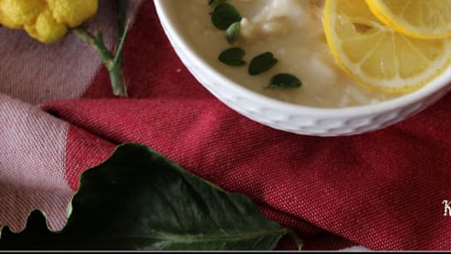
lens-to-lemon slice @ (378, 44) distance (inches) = 16.6
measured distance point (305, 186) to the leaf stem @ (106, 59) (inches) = 4.5
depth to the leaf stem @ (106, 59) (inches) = 19.4
